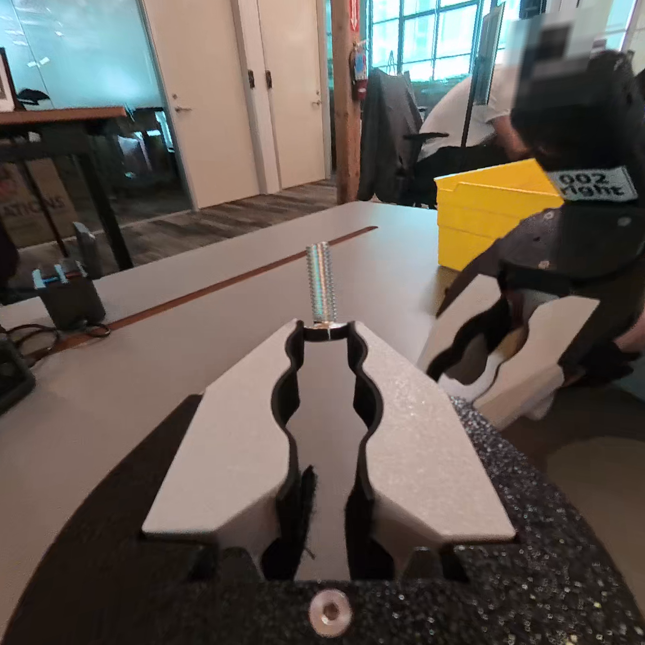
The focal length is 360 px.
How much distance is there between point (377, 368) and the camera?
0.103m

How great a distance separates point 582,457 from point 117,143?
4.228 meters

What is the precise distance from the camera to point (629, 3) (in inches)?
194.78

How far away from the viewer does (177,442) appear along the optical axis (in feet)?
0.254

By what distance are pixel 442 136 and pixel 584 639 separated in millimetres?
2114

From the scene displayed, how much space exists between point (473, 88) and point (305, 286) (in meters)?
1.690

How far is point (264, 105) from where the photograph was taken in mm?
4328

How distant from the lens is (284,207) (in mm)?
3914

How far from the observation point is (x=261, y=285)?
46.3 centimetres

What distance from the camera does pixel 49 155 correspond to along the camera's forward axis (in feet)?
4.414

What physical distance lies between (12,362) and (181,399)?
5.16 inches

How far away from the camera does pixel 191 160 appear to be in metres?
3.936

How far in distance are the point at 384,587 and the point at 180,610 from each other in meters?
0.028

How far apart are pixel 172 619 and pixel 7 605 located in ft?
0.607

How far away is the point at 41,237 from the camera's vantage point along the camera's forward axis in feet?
10.587

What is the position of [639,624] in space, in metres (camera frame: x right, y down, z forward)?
(0.046, 0.044, 0.047)

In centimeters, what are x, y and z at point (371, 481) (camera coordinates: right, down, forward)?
(1.0, 3.2, 6.9)

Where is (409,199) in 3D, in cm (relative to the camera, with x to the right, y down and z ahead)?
(47.5, -65.6, 206.1)
